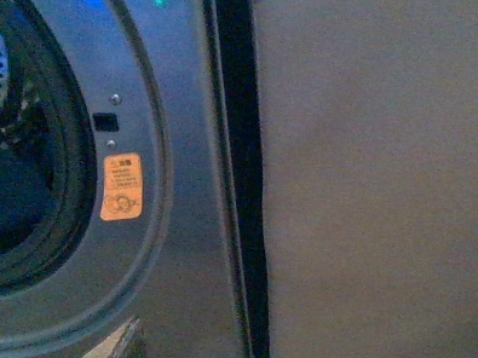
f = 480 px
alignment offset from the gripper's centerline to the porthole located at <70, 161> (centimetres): left by 18.2, down by 8.0
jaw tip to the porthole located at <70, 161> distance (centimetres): 33.1
